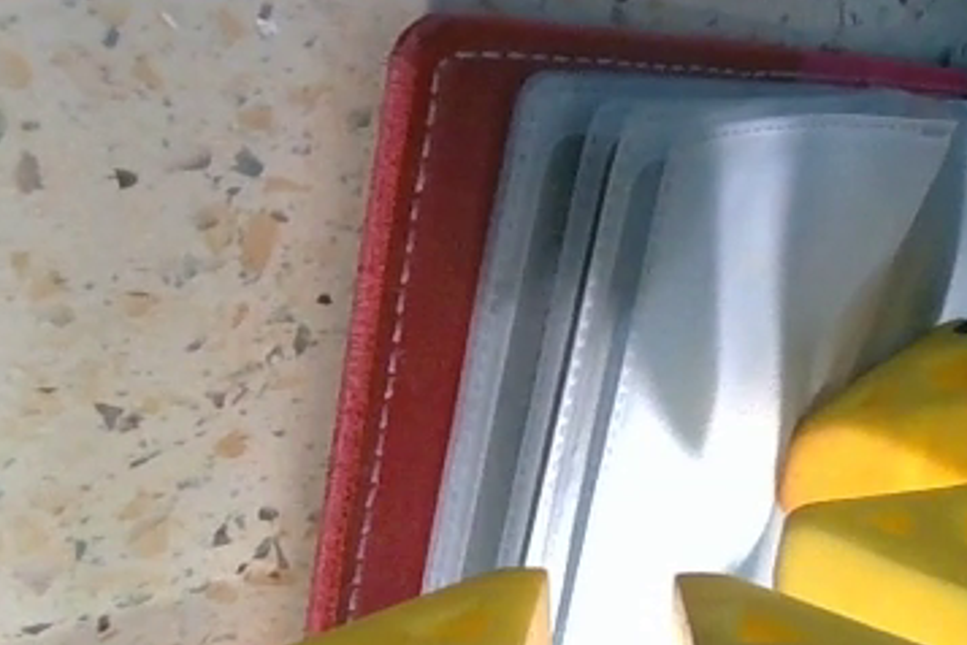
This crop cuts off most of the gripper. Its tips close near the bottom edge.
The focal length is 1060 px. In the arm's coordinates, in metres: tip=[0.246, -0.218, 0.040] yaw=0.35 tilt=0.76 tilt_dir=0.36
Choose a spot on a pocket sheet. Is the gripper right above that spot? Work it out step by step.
Pocket sheet: at (610, 486)
Going straight down, the gripper lands at: (435, 483)
Offset right in the image ≈ 0.023 m
Offset up in the image ≈ -0.012 m
Image right, in the arm's axes = (cos(yaw), sin(yaw)) = (cos(0.35), sin(0.35)) = (0.939, 0.343)
Image up, in the arm's axes = (-sin(yaw), cos(yaw)) = (-0.343, 0.939)
Move = offset right × image right + offset up × image up = 0.023 × (0.939, 0.343) + (-0.012) × (-0.343, 0.939) = (0.026, -0.003) m
Target = tip + move = (0.246, -0.218) + (0.026, -0.003) = (0.272, -0.221) m
Distance to move = √(0.026² + (-0.003)²) = 0.026 m
Lined up (within 0.02 m)? 0.026 ≥ 0.02, so no
